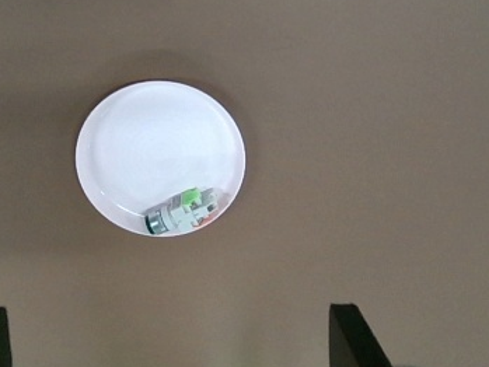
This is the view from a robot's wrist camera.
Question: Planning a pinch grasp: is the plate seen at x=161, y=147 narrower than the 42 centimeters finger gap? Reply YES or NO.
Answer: YES

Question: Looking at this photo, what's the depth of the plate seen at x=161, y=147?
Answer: 0.60 meters

